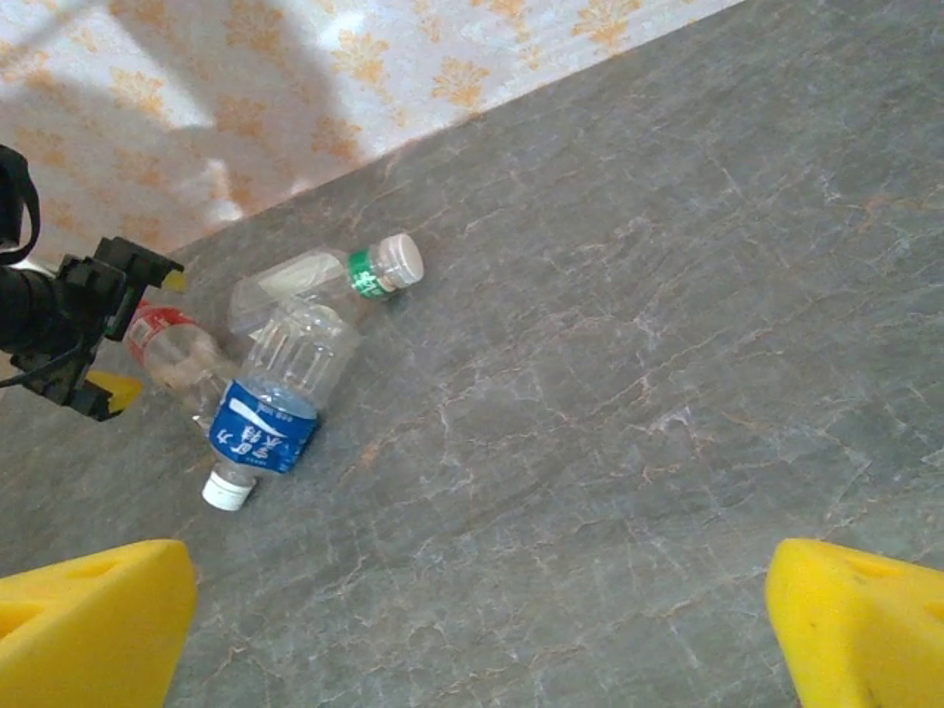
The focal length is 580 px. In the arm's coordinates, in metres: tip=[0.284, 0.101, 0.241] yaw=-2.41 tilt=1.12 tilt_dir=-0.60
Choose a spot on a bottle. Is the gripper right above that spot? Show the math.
Bottle: pixel (267, 421)
Going straight down, the gripper lands at: (696, 684)
Gap right in the image ≈ -0.243 m
Gap up in the image ≈ 0.163 m
Image right, in the arm's axes = (cos(yaw), sin(yaw)) = (cos(-2.41), sin(-2.41)) = (-0.744, -0.668)
Image up, in the arm's axes = (-sin(yaw), cos(yaw)) = (0.668, -0.744)
Move = gap right · image right + gap up · image up = -0.243 · (-0.744, -0.668) + 0.163 · (0.668, -0.744) = (0.290, 0.041) m
New position = tip + move = (0.284, 0.101) + (0.290, 0.041) = (0.574, 0.142) m
Distance to move = √(0.290² + 0.041²) = 0.293 m
Lined up (within 0.02 m)? 0.293 ≥ 0.02, so no
